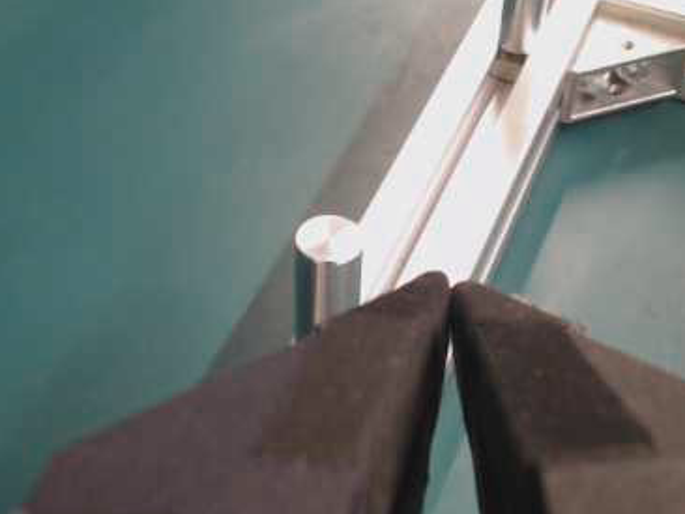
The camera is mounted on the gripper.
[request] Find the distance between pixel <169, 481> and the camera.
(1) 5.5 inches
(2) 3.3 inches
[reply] 2
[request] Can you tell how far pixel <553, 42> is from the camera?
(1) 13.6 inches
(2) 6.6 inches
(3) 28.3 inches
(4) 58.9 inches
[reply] 1
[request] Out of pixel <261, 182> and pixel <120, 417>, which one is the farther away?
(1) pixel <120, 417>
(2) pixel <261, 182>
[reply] 2
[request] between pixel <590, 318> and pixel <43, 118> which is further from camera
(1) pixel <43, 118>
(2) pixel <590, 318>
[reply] 1
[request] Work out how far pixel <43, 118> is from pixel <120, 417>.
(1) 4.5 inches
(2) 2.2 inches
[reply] 1
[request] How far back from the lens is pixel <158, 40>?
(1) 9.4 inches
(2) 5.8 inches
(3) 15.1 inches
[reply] 3
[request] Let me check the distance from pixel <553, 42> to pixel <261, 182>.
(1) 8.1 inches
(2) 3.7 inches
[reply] 2
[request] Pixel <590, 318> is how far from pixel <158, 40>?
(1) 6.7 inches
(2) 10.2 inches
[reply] 1
